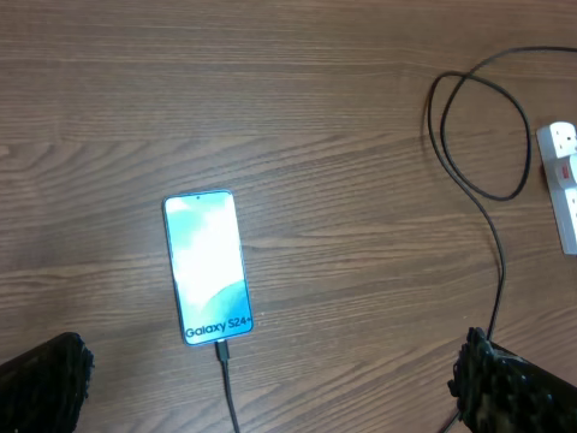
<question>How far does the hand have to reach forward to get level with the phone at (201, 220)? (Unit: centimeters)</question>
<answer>30.7 cm.</answer>
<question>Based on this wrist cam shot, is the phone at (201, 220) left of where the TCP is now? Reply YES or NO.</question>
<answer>YES.</answer>
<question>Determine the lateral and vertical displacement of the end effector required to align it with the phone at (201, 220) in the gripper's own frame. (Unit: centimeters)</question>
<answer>8.4 cm to the left; 11.8 cm down.</answer>
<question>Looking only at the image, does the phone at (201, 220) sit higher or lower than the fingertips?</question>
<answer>Higher.</answer>
